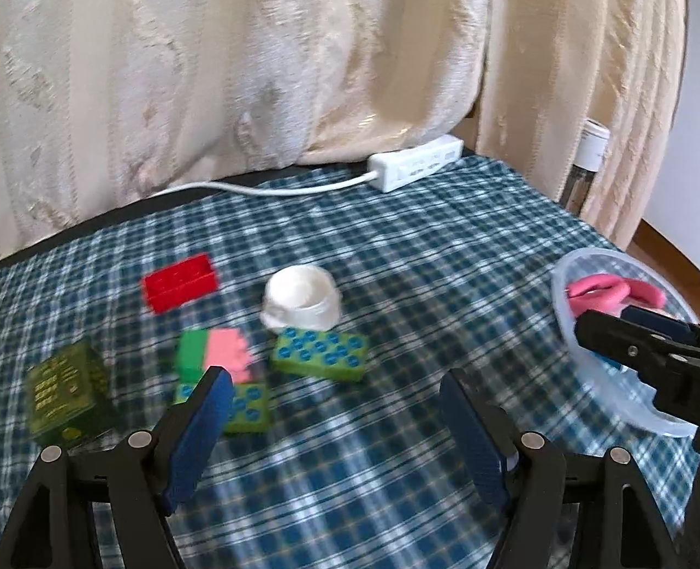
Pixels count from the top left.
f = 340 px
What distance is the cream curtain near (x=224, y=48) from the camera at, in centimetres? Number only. 27
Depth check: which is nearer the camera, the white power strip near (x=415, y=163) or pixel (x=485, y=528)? pixel (x=485, y=528)
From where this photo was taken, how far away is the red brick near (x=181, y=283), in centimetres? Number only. 25
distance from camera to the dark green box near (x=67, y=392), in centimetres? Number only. 15
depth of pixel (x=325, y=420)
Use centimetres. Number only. 20
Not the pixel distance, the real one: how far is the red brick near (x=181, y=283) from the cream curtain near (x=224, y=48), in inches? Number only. 10
